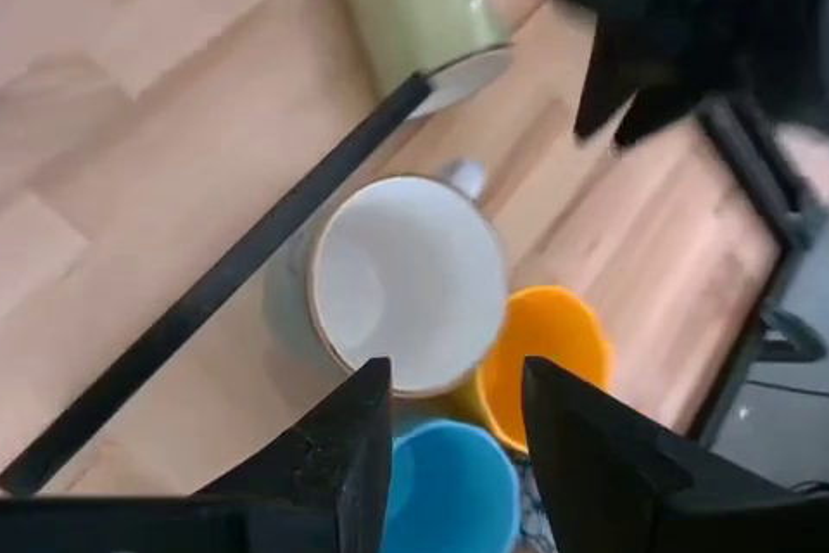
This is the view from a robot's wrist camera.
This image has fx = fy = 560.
Scrolling through this picture from its upper end, which of the white mug at (411,232) or the orange mug at (550,329) do you come across first?
[A] the white mug
[B] the orange mug
Answer: A
If a detector's box for the orange mug at (550,329) landed squarely on the white mug at (411,232), is the box displaced to the right or left of where it belongs?
[A] right
[B] left
Answer: B
If I drag the white mug at (411,232) straight toward the orange mug at (550,329), which way does it move in the image, left or right?
[A] left
[B] right
Answer: B
